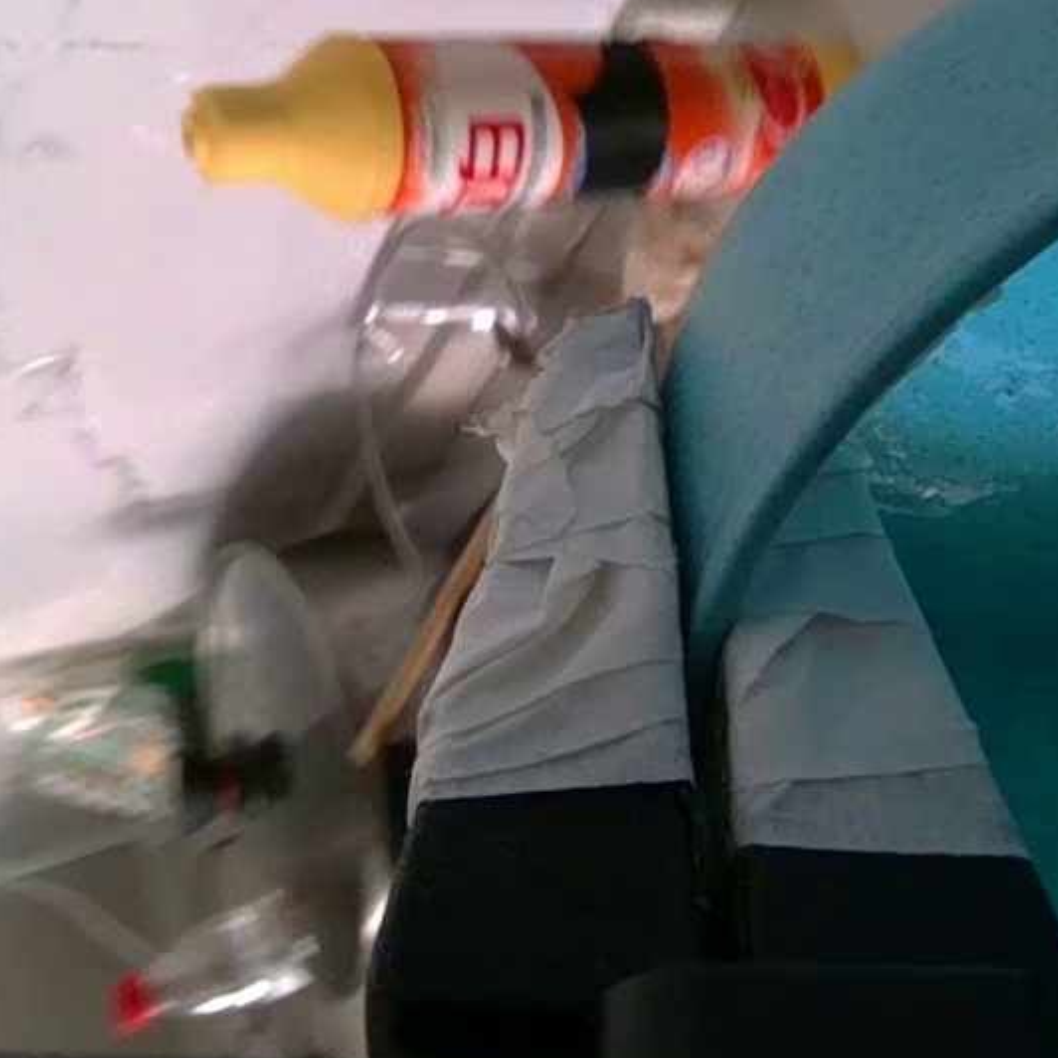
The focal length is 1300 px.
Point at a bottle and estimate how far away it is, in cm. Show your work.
Position in the image: (464, 124)
Edges: (516, 206), (518, 43)
Span in pixels = √((518 - 516)² + (206 - 43)²) = 163 px
Physical span ≈ 4.8 cm
Depth = focal length · physical span / span in pixels = 1300 · 4.8 / 163 = 38.3 cm
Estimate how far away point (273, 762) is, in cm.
70.0
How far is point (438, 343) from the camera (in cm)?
63.6
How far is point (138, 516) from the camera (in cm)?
74.7
